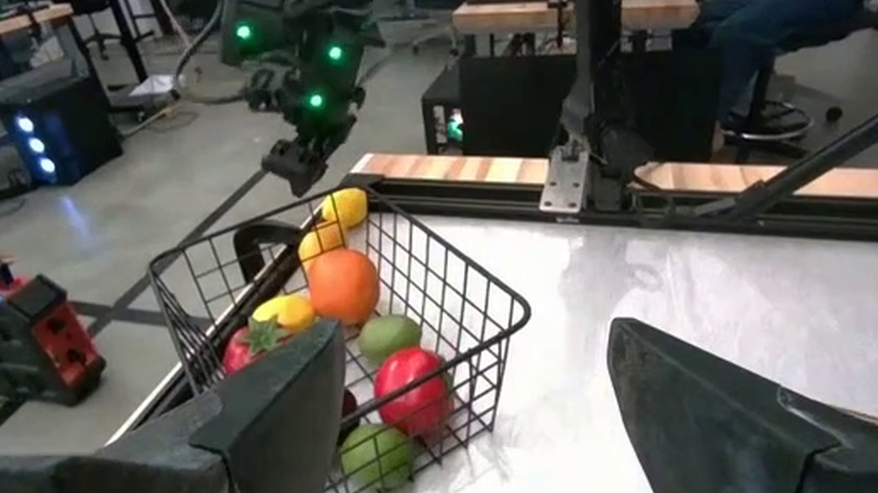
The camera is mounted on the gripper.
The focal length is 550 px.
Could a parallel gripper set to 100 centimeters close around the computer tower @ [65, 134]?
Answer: yes
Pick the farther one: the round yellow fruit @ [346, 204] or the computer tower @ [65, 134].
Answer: the computer tower
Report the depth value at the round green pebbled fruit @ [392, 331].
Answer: 48.4 centimeters
